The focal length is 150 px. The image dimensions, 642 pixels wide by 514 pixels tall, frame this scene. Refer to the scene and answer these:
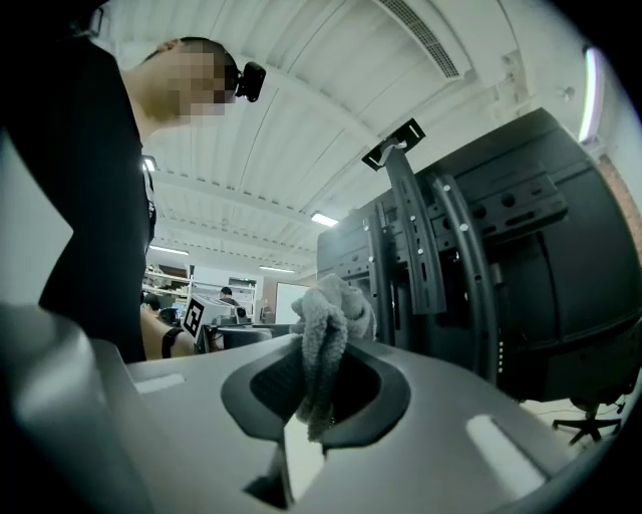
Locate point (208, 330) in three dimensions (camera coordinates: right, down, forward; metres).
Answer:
(-0.167, 0.110, 0.180)

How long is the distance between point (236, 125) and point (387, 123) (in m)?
1.576

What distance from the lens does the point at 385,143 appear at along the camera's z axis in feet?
1.497

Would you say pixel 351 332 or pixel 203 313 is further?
pixel 203 313

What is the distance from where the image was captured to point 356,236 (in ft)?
2.119

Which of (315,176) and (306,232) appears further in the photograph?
(306,232)

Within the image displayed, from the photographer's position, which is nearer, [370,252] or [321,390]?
[321,390]

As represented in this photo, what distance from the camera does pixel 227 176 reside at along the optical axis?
1.817 m

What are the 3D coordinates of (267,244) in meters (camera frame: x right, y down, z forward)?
(-1.433, -0.314, 3.891)

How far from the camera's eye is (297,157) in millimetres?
1639

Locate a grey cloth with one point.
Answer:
(328, 322)

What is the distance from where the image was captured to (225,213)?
2.633 meters

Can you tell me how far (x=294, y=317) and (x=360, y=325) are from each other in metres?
2.777

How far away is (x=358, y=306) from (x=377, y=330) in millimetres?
267

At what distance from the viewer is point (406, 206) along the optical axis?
1.201 ft

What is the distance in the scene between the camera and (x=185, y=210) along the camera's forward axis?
7.888 feet

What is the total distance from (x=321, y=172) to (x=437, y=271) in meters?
1.974

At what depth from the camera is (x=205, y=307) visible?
0.631 feet
